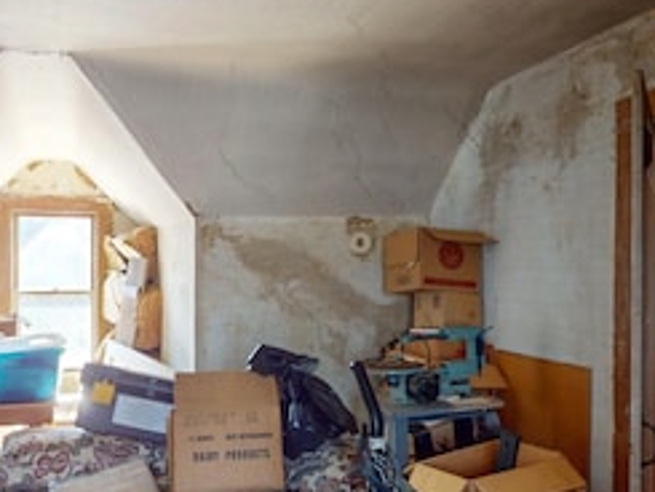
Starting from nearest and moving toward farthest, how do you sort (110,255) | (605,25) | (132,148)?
(605,25), (132,148), (110,255)

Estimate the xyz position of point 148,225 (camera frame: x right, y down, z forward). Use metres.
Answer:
(-1.27, -0.13, 4.33)

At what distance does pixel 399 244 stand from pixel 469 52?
0.96 m

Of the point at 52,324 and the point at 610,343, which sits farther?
the point at 52,324

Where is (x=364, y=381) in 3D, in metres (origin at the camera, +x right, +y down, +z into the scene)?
(0.11, 0.46, 2.16)

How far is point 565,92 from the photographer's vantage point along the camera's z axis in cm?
272

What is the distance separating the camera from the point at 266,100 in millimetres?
2775

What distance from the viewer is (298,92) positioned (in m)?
2.79

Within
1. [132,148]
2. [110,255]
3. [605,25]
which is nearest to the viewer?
[605,25]

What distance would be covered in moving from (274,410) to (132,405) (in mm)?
570

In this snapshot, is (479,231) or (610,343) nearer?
(610,343)

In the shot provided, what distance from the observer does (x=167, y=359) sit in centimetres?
378

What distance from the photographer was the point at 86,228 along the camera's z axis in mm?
5089

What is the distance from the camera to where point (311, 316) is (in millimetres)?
3283

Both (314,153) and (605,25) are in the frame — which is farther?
(314,153)

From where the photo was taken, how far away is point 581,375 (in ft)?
8.59

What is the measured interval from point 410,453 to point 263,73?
177 cm

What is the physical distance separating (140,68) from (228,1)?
66 centimetres

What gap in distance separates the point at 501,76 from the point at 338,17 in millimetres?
1073

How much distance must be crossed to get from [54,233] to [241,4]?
3.66 metres

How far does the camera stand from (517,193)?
2.99 m

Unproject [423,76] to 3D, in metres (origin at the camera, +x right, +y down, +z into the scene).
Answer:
(0.40, -0.73, 2.86)

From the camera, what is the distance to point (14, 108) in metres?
2.90
